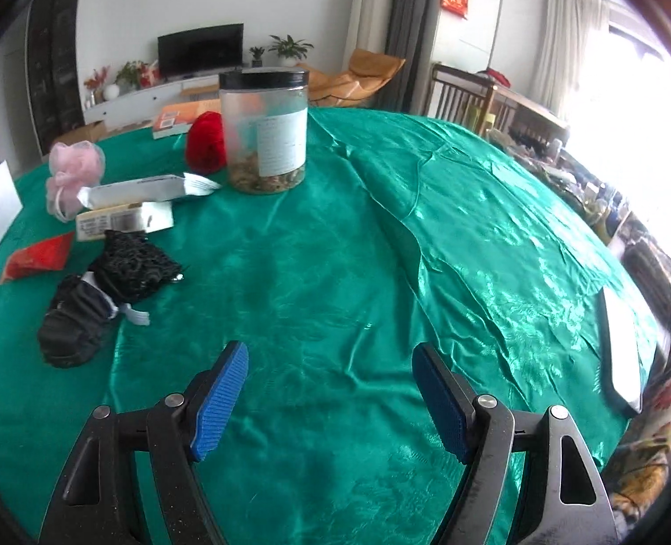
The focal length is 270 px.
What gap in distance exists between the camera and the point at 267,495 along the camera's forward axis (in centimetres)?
8.9

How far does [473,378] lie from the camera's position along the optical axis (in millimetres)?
140

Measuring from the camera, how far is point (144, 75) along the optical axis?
1.602m

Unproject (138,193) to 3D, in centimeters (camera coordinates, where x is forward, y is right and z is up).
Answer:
(15.9, -14.7, 6.0)

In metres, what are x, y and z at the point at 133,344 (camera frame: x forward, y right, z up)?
(0.128, -0.122, -0.043)

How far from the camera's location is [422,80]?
187.0 centimetres

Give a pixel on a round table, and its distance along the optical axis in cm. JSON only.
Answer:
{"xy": [418, 245], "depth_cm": 20.3}

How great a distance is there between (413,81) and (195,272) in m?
2.589

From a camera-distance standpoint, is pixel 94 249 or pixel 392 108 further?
pixel 392 108

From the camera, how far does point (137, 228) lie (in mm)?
152

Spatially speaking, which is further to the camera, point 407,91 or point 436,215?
point 407,91

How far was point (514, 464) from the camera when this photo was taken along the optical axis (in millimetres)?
101

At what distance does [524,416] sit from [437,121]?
693 mm

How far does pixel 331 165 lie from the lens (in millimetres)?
301

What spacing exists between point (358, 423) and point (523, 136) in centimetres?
101.2

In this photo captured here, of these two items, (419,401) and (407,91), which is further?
(407,91)

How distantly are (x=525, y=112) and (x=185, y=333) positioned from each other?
11.089 ft

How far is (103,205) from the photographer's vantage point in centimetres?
15.1
